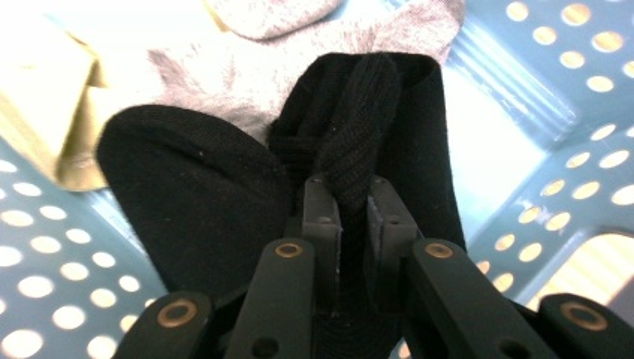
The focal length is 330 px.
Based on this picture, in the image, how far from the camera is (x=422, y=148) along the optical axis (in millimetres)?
105

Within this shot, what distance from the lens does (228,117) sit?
12.8 centimetres

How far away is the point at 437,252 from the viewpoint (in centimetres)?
6.8

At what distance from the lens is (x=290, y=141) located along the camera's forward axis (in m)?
0.11

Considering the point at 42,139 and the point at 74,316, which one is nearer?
the point at 74,316

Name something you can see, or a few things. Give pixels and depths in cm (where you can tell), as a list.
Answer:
- black sock (352, 141)
- grey sock (247, 60): 13.9 cm

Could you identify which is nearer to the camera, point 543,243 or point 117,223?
point 543,243

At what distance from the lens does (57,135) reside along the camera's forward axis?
0.14 metres

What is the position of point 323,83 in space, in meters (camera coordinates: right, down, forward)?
(0.002, -0.031, 0.104)

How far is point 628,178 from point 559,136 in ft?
0.16

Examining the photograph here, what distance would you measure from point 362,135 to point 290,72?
6.5cm

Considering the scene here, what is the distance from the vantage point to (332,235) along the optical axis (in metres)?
0.08

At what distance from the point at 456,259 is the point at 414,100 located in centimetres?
5.3

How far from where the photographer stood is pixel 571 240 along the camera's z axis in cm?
10.8

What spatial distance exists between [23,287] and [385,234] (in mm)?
114

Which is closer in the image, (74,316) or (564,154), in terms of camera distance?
(74,316)

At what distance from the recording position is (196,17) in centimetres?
14.9

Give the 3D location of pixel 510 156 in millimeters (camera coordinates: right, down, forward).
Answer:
(92, -11, 154)
